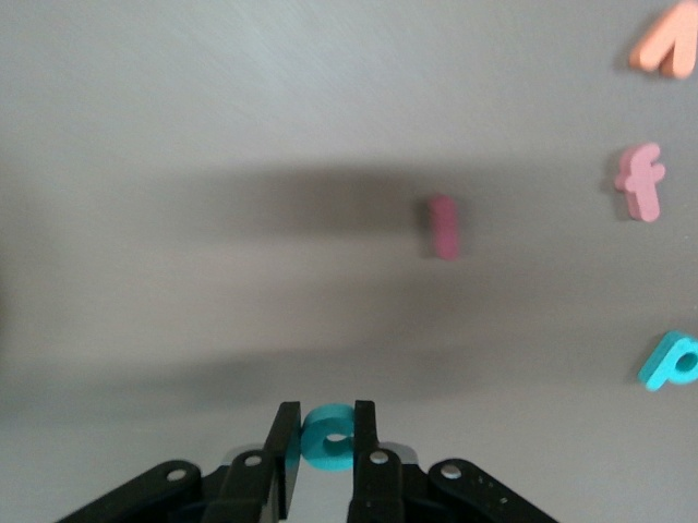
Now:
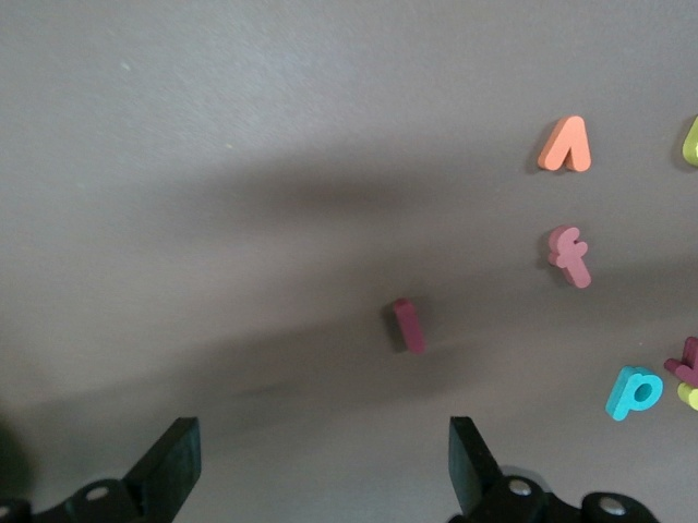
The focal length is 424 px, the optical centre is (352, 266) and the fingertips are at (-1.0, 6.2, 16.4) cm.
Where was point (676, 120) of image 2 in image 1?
out of view
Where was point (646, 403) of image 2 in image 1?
[687, 376]
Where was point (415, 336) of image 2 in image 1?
[447, 243]
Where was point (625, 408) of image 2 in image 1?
[662, 377]
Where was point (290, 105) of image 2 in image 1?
out of view
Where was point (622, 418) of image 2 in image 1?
[655, 389]
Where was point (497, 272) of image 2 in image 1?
[553, 186]
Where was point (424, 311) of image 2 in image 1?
[463, 214]
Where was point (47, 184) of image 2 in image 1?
out of view
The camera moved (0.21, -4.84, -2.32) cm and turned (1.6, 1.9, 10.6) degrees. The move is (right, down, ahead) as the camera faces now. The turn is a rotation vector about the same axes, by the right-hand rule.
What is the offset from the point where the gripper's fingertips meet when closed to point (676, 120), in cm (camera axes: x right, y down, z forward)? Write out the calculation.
Same point in image 1: out of view, so can't triangulate
Estimated depth ≈ 19.9 cm
Right of the camera ≈ 15.4 cm
Down from the camera ≈ -6.9 cm
Offset = (right, down, depth) − fingertips = (15.4, -6.9, 19.9) − (-1.0, 6.2, 16.4) = (16.4, -13.1, 3.5) cm
Is that point where the fingertips would close? no
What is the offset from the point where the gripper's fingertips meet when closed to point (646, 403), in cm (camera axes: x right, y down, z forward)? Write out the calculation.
Same point in image 1: (687, 376)
Lens distortion: small
Without the rotation = (687, 376) rotated by (-1.6, -1.9, -10.6) degrees = (682, 324)
Disparity in y = 324 − 403 = -79 px
Pixels from centre = 324 − 266 = 58 px
Depth = (focal length × move down − pixels from centre × move ahead) / disparity = (424 × (-4.84) − 58 × (-2.32)) / (-79) = (-2052.16 − (-134.56)) / (-79) = -1917.6 / (-79) = 24.3 cm
Right of the camera ≈ 17.1 cm
Down from the camera ≈ 8.0 cm
Offset = (right, down, depth) − fingertips = (17.1, 8.0, 24.3) − (-1.0, 6.2, 16.4) = (18.1, 1.8, 7.9) cm
Is that point where the fingertips would close? no
